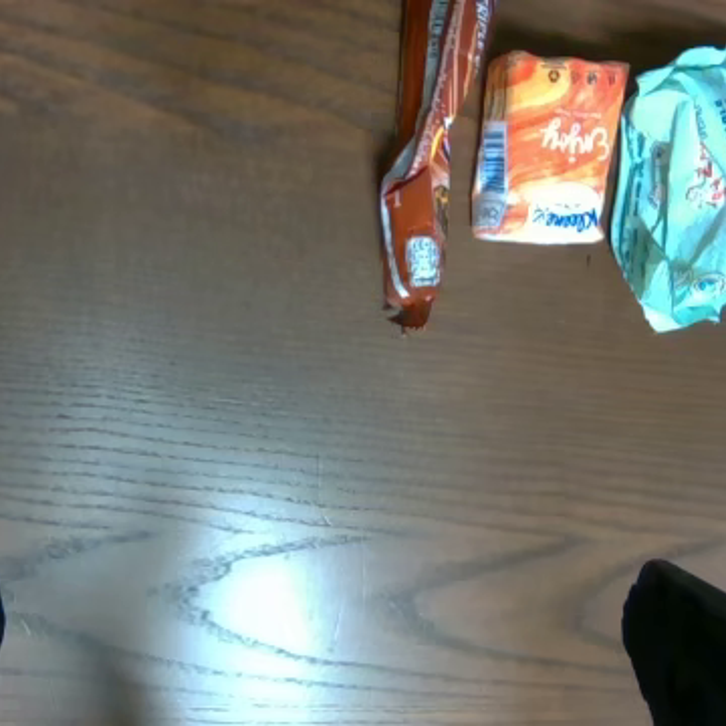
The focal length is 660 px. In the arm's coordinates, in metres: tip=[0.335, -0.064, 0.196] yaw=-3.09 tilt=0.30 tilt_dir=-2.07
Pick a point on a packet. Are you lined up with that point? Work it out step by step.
Packet: pixel (555, 97)
Going straight down, the gripper lands at: (235, 348)
Error right in the picture ≈ 0.125 m
Error up in the picture ≈ 0.105 m
Picture right, in the arm's axes = (cos(yaw), sin(yaw)) = (cos(-3.09), sin(-3.09)) = (-0.999, -0.052)
Picture up, in the arm's axes = (-sin(yaw), cos(yaw)) = (0.052, -0.999)
Move = error right · picture right + error up · picture up = 0.125 · (-0.999, -0.052) + 0.105 · (0.052, -0.999) = (-0.119, -0.111) m
Target = tip + move = (0.335, -0.064) + (-0.119, -0.111) = (0.216, -0.175) m
Length of the move = √((-0.119)² + (-0.111)²) = 0.163 m
Lined up (within 0.02 m)? 0.163 ≥ 0.02, so no
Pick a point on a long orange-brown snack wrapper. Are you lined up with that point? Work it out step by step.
Long orange-brown snack wrapper: pixel (416, 259)
Going straight down, the gripper lands at: (235, 348)
Error right in the picture ≈ 0.068 m
Error up in the picture ≈ 0.042 m
Picture right, in the arm's axes = (cos(yaw), sin(yaw)) = (cos(-3.09), sin(-3.09)) = (-0.999, -0.052)
Picture up, in the arm's axes = (-sin(yaw), cos(yaw)) = (0.052, -0.999)
Move = error right · picture right + error up · picture up = 0.068 · (-0.999, -0.052) + 0.042 · (0.052, -0.999) = (-0.066, -0.045) m
Target = tip + move = (0.335, -0.064) + (-0.066, -0.045) = (0.269, -0.109) m
Length of the move = √((-0.066)² + (-0.045)²) = 0.080 m
Lined up (within 0.02 m)? 0.080 ≥ 0.02, so no
